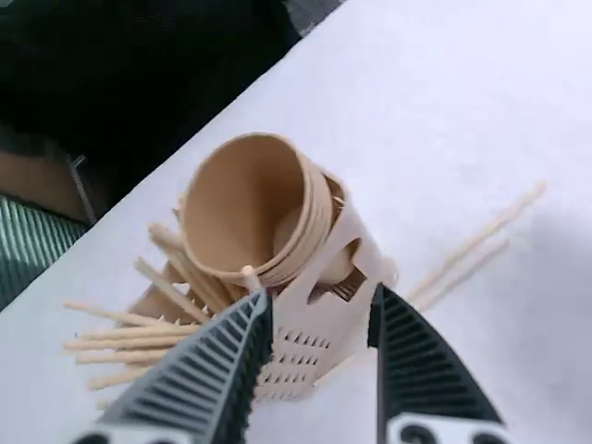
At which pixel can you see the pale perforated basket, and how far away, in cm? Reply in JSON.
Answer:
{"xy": [310, 356], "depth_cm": 29.7}

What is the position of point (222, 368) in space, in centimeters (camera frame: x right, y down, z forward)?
(-1.7, 3.4, 9.6)

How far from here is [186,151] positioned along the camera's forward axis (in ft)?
1.590

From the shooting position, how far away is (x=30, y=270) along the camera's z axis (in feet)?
2.861

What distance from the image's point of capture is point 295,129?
0.432 m

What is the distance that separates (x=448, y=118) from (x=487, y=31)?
9.4 centimetres

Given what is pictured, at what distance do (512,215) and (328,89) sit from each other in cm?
21.7

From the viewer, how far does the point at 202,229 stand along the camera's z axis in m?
0.224

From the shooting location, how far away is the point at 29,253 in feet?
2.933

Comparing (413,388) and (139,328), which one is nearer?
(413,388)

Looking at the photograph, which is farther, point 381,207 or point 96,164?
point 96,164

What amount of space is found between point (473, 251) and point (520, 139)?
0.331ft

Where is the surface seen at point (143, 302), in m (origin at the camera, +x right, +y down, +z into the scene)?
(-0.089, 0.047, 0.244)

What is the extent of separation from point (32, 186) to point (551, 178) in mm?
1054

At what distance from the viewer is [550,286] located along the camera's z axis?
297 millimetres

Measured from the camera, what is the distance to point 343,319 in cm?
30.9

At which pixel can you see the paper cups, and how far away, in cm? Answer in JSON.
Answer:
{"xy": [248, 198], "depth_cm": 25.2}

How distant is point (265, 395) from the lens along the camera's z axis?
275 millimetres

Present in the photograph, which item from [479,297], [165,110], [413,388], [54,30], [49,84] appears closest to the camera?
[413,388]
